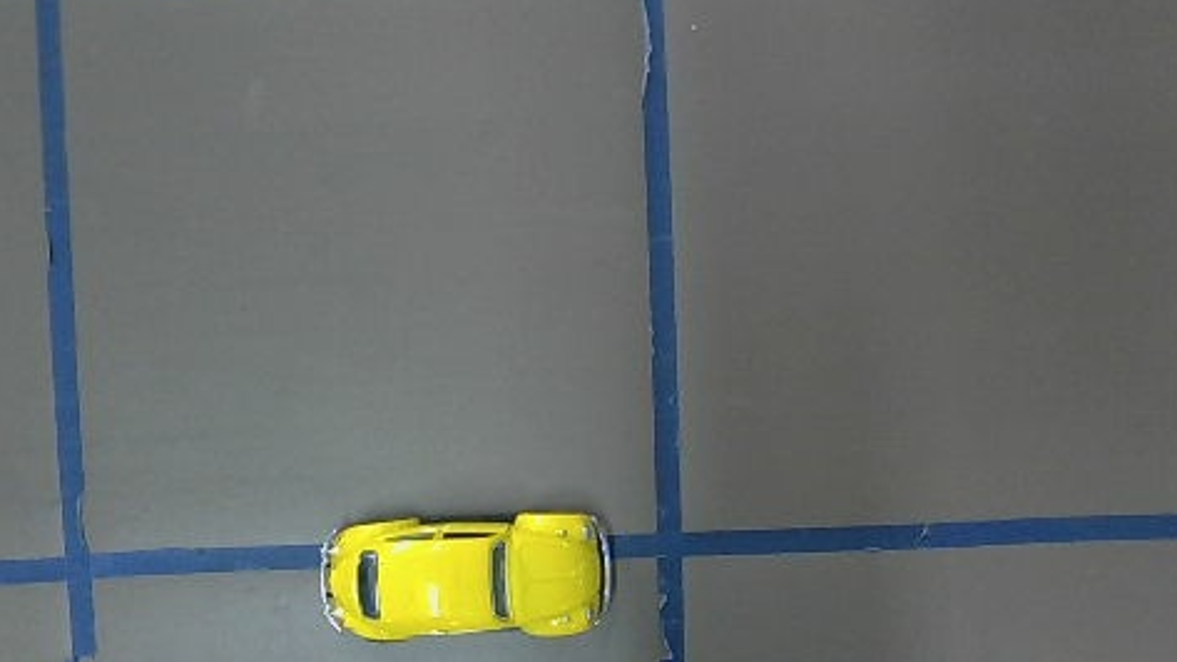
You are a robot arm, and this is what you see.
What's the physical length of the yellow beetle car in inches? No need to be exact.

4 in

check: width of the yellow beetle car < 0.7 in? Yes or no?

no

